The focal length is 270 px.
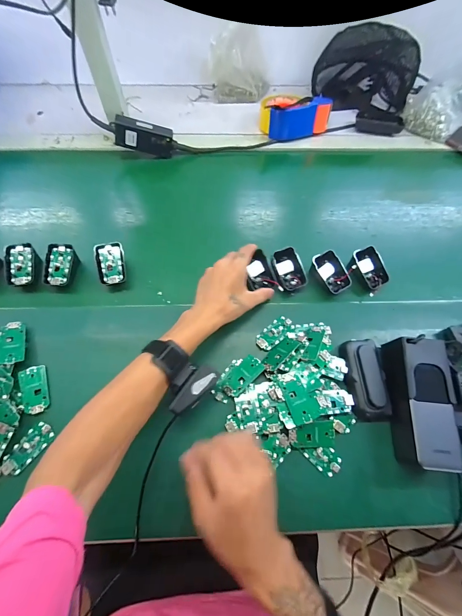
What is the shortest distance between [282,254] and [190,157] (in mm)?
357

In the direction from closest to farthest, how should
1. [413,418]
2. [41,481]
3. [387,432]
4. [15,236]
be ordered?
[41,481]
[413,418]
[387,432]
[15,236]

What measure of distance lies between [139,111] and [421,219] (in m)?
0.691

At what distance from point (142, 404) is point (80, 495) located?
8.8 cm

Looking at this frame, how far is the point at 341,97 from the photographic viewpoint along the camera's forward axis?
71.7 centimetres

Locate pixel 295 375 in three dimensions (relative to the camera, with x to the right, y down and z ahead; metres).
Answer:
(0.087, 0.091, 0.371)

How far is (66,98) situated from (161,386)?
803 mm

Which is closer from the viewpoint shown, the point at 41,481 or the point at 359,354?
the point at 41,481

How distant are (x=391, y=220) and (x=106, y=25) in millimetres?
1009

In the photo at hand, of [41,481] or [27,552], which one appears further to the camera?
[41,481]

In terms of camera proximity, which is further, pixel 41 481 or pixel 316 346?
pixel 316 346

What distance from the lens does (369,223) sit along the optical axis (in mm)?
542

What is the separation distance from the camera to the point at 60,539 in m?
0.203

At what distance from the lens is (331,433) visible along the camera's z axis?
0.362 meters

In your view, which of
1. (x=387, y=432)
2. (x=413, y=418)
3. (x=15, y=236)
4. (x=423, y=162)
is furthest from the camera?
(x=423, y=162)

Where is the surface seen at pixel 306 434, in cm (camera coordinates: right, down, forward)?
(9.9, 16.5, 35.9)

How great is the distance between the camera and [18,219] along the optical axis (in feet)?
1.706

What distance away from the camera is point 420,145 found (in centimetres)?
64.9

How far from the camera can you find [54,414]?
36.9cm

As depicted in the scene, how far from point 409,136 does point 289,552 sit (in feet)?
2.782

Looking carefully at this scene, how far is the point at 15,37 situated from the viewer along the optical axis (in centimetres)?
66.5

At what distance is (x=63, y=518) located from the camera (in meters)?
0.213

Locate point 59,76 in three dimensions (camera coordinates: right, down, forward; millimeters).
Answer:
(-456, -615, 729)
